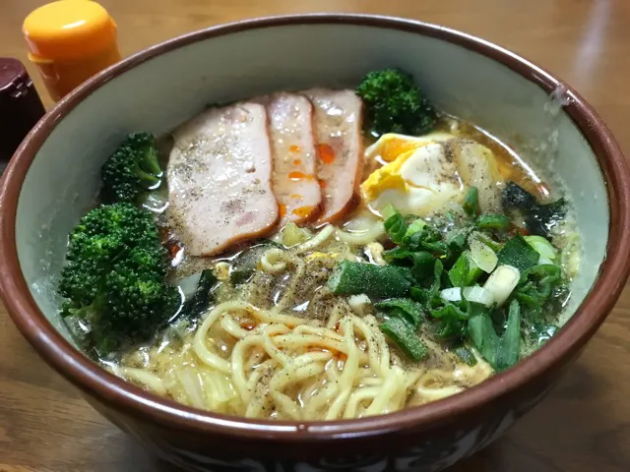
Edge to edge, how wide is the green broccoli located at [118, 277]? -> 4.3 cm
what depth is the chashu pork slice located at [221, 178] at -> 34.6 cm
At what distance from the camera does the green broccoli located at [118, 277] appear? -> 29.5 cm
Before I do anything, I need to know how wide the chashu pork slice located at [221, 178] is. -> 3.7 cm
From this photo, how wide is the chopped green onion located at [369, 279]? -> 1.0 cm
Measure the chopped green onion located at [369, 279] for me, longest side. -> 2.5 cm
Length of the soft boiled egg located at [432, 176] (longest side)? -> 4.6 cm
